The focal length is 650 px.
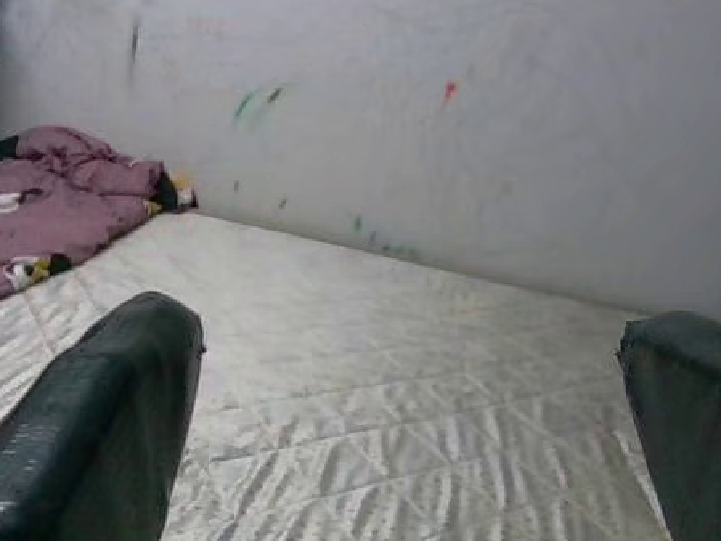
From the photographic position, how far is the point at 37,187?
1.454 meters

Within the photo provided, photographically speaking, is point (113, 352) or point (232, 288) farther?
point (232, 288)

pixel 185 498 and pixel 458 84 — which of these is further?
pixel 458 84

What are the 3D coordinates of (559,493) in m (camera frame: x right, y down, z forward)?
(0.250, 0.281, 0.810)

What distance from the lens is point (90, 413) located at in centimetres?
6.5

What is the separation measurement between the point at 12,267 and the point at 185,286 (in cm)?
28.8

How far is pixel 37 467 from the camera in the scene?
0.058 metres

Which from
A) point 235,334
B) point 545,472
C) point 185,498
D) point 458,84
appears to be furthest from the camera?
point 458,84

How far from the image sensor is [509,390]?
1.039 metres

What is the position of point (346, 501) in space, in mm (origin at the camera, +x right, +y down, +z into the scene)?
(-17, 263, 732)

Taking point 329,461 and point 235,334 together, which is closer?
point 329,461

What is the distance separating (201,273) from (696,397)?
1.252 meters

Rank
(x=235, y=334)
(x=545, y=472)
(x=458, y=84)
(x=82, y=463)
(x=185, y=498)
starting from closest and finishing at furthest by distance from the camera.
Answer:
(x=82, y=463) → (x=185, y=498) → (x=545, y=472) → (x=235, y=334) → (x=458, y=84)

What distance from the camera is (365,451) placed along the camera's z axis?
2.709 feet

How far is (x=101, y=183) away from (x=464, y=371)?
97.7 centimetres

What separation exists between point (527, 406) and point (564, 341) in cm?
30.6

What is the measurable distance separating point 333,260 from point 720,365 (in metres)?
1.393

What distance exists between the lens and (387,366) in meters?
1.047

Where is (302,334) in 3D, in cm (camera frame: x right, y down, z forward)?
(-9.8, 10.9, 110.3)

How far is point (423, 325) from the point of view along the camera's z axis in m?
1.220

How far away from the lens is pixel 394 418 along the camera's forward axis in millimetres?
908

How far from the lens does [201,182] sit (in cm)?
163.8

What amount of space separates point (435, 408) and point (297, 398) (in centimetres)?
20.2
